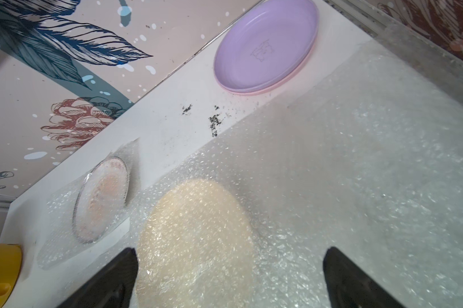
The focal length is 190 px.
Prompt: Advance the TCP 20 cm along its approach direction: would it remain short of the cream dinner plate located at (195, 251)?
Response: No

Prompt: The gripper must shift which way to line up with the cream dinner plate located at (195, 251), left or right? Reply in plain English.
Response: To center on the cream dinner plate located at (195, 251), the arm must translate left.

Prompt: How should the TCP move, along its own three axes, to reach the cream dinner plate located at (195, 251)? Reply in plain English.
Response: Measured from the fingertips in the gripper's own frame, the cream dinner plate located at (195, 251) lies 5.4 cm to the left, 17.3 cm down and 13.2 cm forward.

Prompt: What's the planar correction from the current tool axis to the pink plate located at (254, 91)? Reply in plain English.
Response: In the gripper's own frame, pointing the fingers straight at the pink plate located at (254, 91) calls for a shift of 3.9 cm to the right and 2.4 cm up.

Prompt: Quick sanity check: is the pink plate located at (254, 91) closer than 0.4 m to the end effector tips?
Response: Yes

